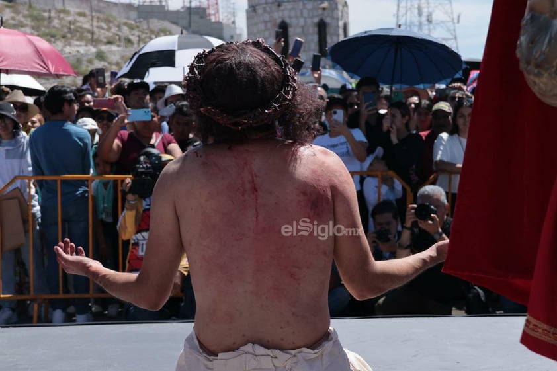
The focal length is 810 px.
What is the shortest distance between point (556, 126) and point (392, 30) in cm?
620

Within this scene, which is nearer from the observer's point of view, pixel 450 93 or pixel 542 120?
pixel 542 120

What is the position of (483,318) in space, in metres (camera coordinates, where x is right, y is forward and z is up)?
(1.18, 4.68, -0.77)

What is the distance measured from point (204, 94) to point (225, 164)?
20 cm

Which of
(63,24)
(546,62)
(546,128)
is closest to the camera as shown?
(546,62)

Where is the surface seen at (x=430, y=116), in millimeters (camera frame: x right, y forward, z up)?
(1517, 8078, 691)

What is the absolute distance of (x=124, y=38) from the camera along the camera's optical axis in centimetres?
5584

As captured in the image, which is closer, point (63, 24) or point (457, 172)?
point (457, 172)

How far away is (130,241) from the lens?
5848 millimetres

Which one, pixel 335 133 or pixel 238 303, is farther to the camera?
pixel 335 133

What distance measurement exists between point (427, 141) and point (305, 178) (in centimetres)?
483

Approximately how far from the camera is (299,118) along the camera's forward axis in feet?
7.59

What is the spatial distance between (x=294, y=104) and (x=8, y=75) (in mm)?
8351

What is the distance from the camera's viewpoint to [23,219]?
6312 mm

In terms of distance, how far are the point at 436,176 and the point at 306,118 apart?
4.35 m

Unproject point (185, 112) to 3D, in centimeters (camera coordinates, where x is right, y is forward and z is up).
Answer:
(-75, 654, 59)

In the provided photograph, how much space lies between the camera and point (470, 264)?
2.23m

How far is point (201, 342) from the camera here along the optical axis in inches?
90.1

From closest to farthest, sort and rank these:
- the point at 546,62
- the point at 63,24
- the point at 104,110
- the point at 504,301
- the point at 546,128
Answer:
1. the point at 546,62
2. the point at 546,128
3. the point at 504,301
4. the point at 104,110
5. the point at 63,24

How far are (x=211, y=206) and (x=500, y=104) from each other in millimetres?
825

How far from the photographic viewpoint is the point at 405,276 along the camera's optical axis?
7.85 ft

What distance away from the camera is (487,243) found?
87.0 inches

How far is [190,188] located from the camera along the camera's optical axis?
2.24 meters
